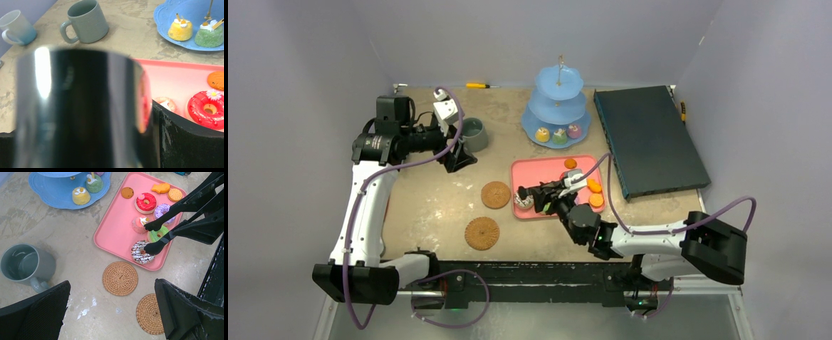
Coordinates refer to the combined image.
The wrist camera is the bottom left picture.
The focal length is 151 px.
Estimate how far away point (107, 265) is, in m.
0.436
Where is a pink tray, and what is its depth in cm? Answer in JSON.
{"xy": [115, 232], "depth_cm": 46.4}
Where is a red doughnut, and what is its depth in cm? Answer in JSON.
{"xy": [146, 202], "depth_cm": 47.3}
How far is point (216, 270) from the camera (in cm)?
45.4
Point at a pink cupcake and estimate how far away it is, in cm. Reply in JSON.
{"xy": [139, 224], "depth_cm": 44.5}
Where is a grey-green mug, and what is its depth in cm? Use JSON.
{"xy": [26, 264], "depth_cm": 41.1}
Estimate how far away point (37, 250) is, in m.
0.352
